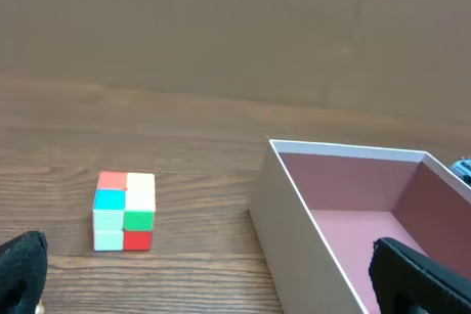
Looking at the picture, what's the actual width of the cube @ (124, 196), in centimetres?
4.8 centimeters

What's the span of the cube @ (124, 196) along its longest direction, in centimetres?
6.8 centimeters

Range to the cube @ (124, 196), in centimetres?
28.2 centimeters

